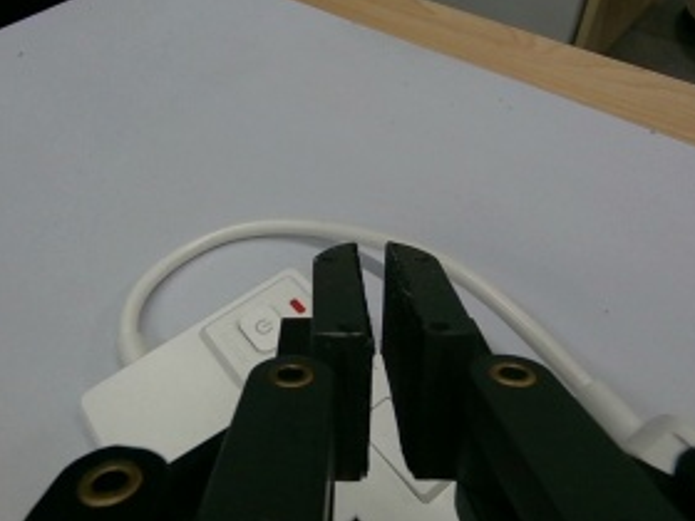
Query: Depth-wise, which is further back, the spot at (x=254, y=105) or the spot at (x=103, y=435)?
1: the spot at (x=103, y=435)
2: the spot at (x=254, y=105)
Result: 2
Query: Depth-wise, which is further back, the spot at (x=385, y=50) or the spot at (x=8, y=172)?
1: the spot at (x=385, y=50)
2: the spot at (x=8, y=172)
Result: 1
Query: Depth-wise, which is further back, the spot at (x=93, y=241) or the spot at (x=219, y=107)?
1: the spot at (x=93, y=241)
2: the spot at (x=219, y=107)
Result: 2
